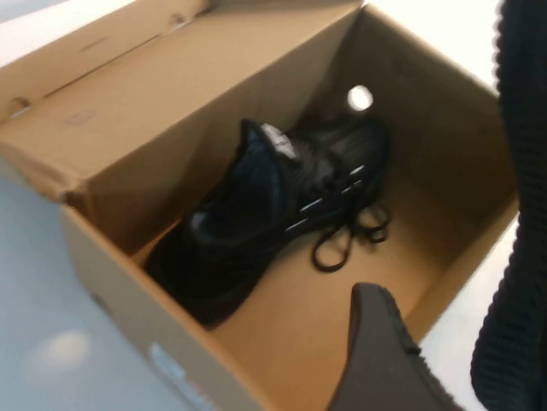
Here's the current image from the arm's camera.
Q1. Please determine whether the surface at column 237, row 300 is closer to the camera than the surface at column 342, row 55. Return JSON.
A1. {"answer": true}

Q2. the depth at the surface at column 245, row 356? Answer in inches. A rough figure will do. Return JSON.
A2. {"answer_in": 16}

Q3. Where in the image do you see the box, and how far from the camera (in inches)? Return JSON.
A3. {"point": [172, 128], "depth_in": 14}

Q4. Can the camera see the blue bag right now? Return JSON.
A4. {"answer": false}

